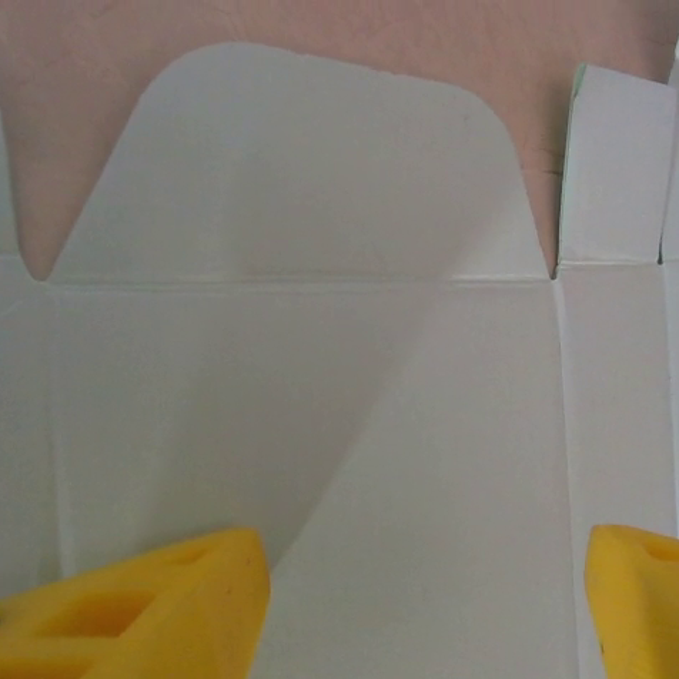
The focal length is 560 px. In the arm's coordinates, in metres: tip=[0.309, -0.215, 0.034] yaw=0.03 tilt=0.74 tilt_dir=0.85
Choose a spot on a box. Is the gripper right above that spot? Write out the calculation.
Box: pixel (300, 331)
Going straight down, the gripper lands at: (375, 533)
Error right in the picture ≈ -0.015 m
Error up in the picture ≈ 0.037 m
Picture right, in the arm's axes = (cos(yaw), sin(yaw)) = (cos(0.03), sin(0.03)) = (1.000, 0.030)
Picture up, in the arm's axes = (-sin(yaw), cos(yaw)) = (-0.030, 1.000)
Move = error right × picture right + error up × picture up = -0.015 × (1.000, 0.030) + 0.037 × (-0.030, 1.000) = (-0.016, 0.037) m
New position = tip + move = (0.309, -0.215) + (-0.016, 0.037) = (0.293, -0.178) m
Distance to move = √((-0.016)² + 0.037²) = 0.040 m
Lined up (within 0.02 m)? 0.040 ≥ 0.02, so no
